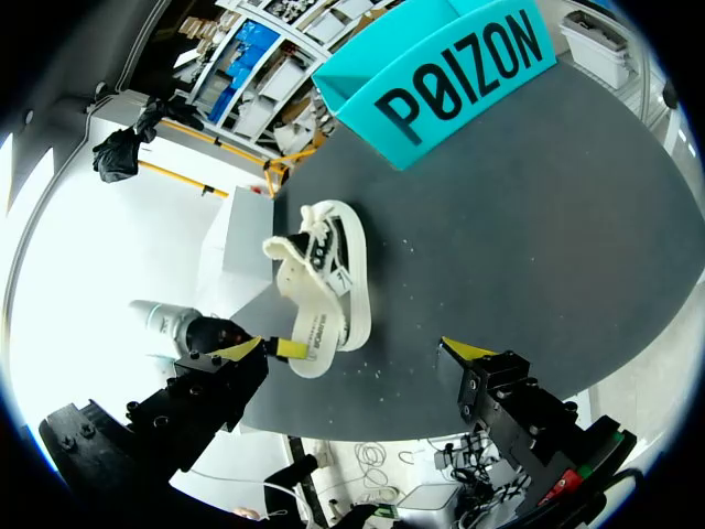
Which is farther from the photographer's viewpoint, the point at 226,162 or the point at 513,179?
the point at 226,162

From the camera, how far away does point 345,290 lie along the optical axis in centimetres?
31.9

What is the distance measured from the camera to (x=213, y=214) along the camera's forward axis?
67.80 inches

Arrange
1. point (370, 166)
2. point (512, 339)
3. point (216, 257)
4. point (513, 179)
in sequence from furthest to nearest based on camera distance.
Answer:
point (216, 257), point (370, 166), point (513, 179), point (512, 339)

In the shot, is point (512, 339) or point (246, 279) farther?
point (246, 279)

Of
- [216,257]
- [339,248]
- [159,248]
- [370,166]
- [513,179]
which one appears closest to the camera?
[513,179]

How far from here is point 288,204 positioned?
620 millimetres

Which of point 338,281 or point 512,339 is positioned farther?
point 338,281

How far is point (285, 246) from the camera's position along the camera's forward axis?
305 mm

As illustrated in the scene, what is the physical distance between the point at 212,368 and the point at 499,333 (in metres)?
0.26

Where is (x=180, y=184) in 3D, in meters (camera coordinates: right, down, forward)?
(-1.519, -0.673, 1.525)

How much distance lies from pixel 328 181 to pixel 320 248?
24.3 cm

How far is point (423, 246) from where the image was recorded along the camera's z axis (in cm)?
30.3

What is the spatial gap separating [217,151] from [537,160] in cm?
249.0

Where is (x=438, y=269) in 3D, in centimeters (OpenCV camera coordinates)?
(10.6, 0.9, 28.0)

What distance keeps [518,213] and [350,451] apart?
1497 millimetres

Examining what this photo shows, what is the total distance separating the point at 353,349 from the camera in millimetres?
341

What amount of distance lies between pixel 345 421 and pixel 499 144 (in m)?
0.48

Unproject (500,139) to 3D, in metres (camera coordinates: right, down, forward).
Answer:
(0.205, -0.172, 0.246)

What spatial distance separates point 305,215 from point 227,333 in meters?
0.22

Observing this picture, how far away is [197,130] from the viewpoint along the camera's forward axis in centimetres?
152.0

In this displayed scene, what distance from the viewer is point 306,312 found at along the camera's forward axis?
1.064 feet

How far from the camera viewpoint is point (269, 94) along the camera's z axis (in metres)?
1.59
